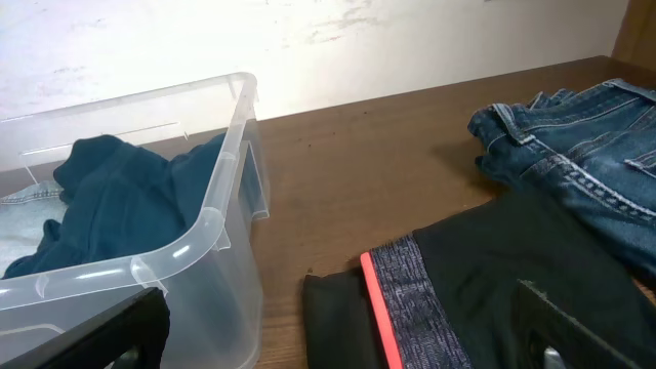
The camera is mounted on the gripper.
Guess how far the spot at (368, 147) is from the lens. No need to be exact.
approx. 464 millimetres
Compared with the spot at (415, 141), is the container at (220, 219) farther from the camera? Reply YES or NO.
NO
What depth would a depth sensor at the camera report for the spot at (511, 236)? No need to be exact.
approx. 241 millimetres
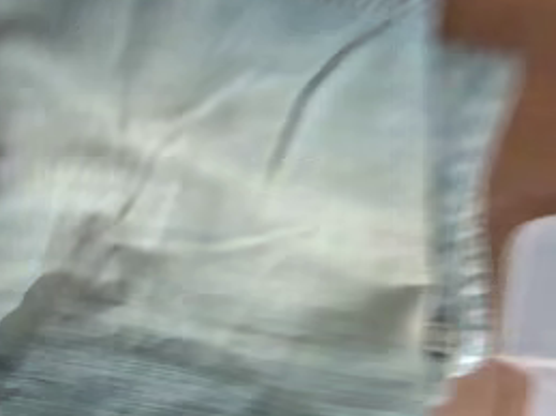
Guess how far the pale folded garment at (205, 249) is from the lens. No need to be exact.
approx. 257 millimetres
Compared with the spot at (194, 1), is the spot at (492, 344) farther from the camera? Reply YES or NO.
YES
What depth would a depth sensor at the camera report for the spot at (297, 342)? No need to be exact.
approx. 263 millimetres
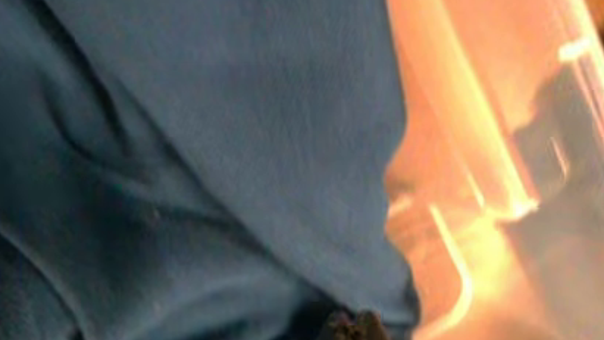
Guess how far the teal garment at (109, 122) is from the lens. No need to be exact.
approx. 158 millimetres
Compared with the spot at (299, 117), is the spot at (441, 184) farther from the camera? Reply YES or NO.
YES
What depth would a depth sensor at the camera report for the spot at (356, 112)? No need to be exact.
approx. 147 millimetres
